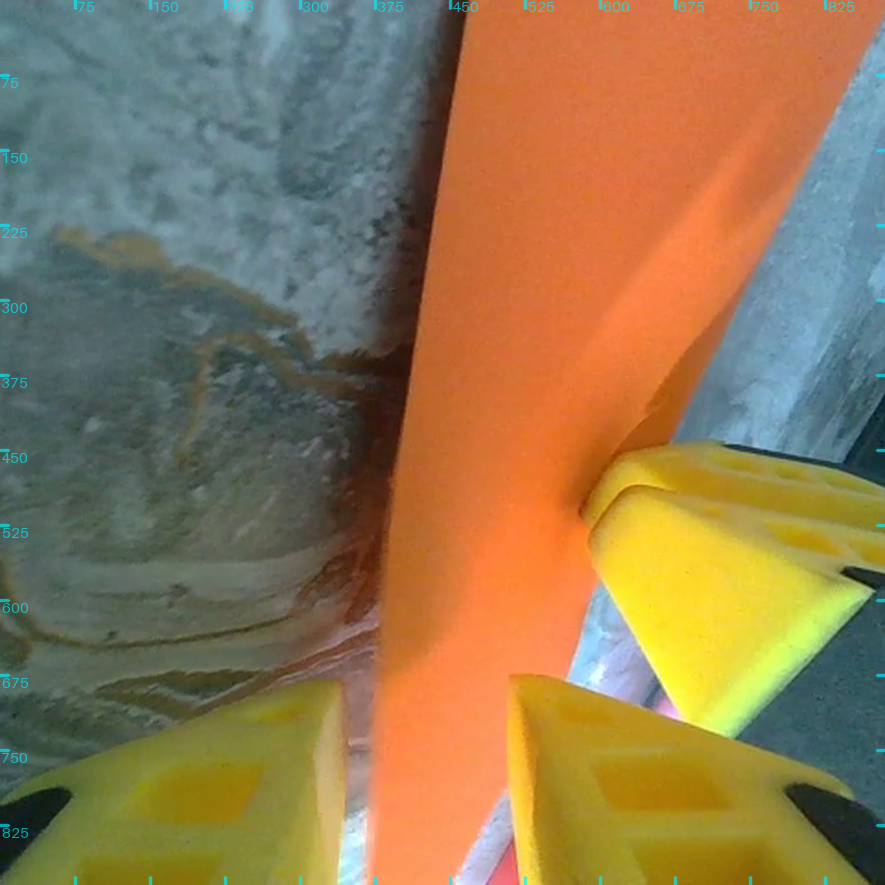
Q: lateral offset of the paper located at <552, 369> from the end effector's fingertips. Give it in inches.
0.7in right, approximately.
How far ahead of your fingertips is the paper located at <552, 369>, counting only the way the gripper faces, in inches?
1.0in along the approach axis.
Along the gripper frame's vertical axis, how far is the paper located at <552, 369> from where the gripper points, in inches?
1.5in up.
